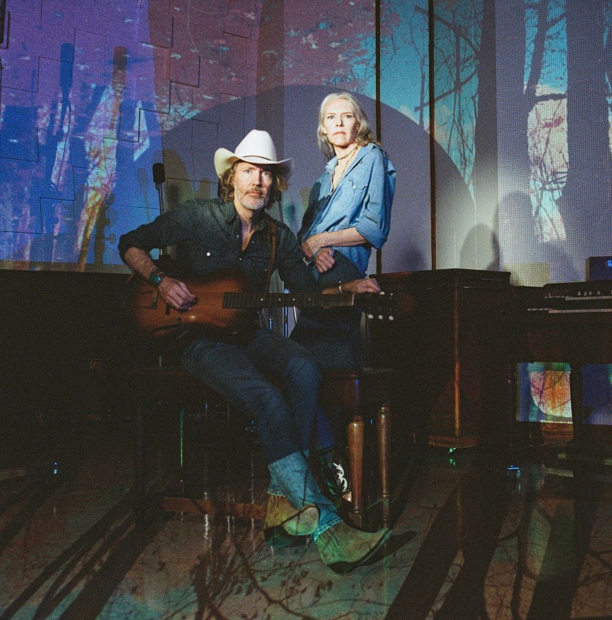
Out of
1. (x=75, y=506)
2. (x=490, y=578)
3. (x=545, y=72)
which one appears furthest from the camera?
(x=545, y=72)

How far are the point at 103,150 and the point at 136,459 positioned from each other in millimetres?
2396

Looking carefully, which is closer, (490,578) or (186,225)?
(490,578)

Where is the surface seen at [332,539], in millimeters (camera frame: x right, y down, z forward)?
(74, 634, 1807)

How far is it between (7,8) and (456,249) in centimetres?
301

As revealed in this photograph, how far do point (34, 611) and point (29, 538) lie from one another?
24.5 inches

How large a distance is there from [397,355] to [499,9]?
2.17m

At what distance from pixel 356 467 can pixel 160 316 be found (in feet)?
2.71

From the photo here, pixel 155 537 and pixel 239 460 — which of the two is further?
pixel 239 460

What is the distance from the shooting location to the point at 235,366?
6.82 feet

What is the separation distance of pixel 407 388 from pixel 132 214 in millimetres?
2002

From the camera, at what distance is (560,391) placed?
370cm

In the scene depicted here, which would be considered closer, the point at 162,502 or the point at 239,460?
the point at 162,502

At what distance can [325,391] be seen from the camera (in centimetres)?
210

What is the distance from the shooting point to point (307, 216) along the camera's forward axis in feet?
9.07

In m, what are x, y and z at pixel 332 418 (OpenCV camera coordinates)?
(0.10, 0.42, 2.54)

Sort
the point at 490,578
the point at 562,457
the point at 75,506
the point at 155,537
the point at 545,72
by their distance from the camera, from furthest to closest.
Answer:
the point at 545,72 → the point at 562,457 → the point at 75,506 → the point at 155,537 → the point at 490,578

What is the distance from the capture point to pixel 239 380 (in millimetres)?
2053

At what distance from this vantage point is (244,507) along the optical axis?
7.24ft

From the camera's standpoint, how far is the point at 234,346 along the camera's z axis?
2180mm

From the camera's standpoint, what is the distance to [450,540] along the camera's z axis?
6.63ft

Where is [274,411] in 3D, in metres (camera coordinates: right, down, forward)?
(-0.10, 0.31, 2.00)

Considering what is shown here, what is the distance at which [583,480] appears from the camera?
288cm
